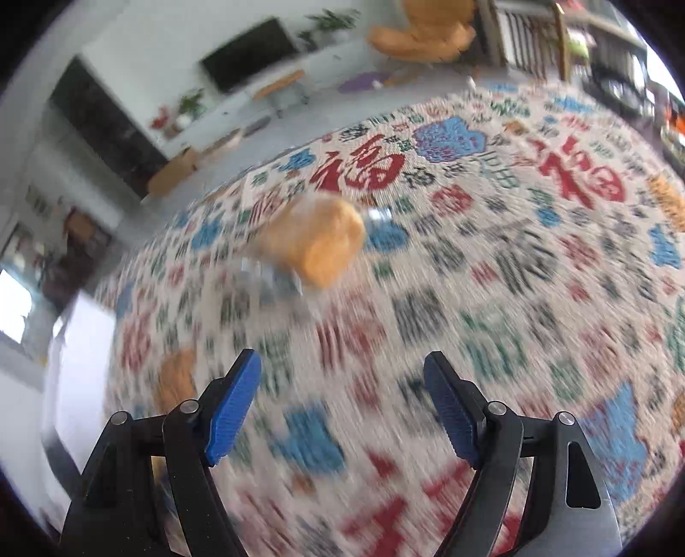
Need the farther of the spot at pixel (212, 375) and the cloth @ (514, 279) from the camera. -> the spot at pixel (212, 375)
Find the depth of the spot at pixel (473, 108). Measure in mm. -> 281 millimetres
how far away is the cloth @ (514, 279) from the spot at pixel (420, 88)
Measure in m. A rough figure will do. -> 1.85 metres
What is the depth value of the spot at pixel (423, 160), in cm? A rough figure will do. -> 26 centimetres
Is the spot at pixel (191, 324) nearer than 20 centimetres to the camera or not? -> nope
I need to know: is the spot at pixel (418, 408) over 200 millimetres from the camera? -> nope
